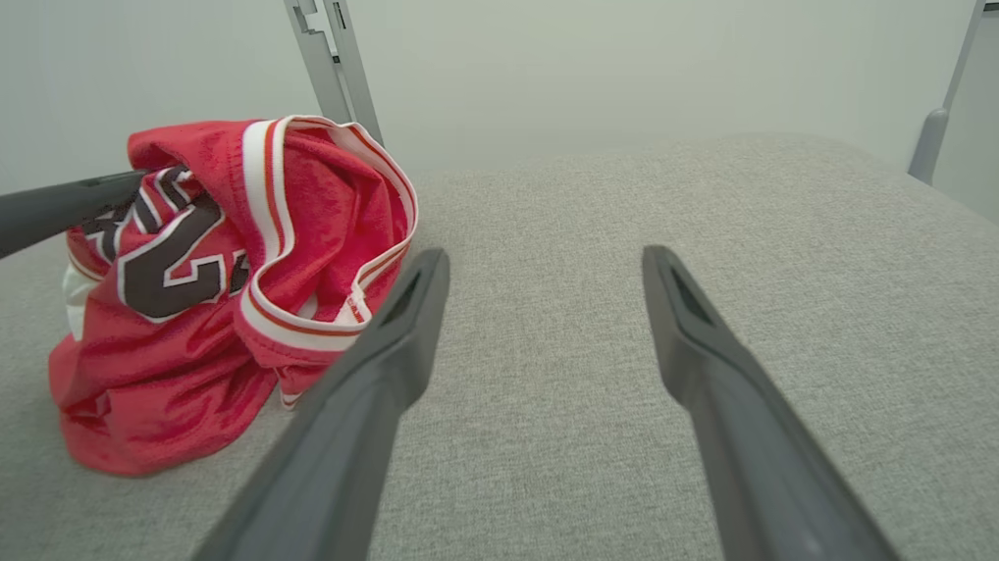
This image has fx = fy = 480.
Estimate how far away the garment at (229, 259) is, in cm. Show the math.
Actual size: about 19.7 cm
Edges: (94, 467), (322, 119)
Size in the image = sqrt((322 - 94)^2 + (467 - 119)^2) = 416 px
Depth = focal length * actual size / size in the image = 480 * 19.7 / 416 = 22.7 cm
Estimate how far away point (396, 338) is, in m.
0.082
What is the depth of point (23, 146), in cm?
71.2
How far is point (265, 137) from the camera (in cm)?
23.1
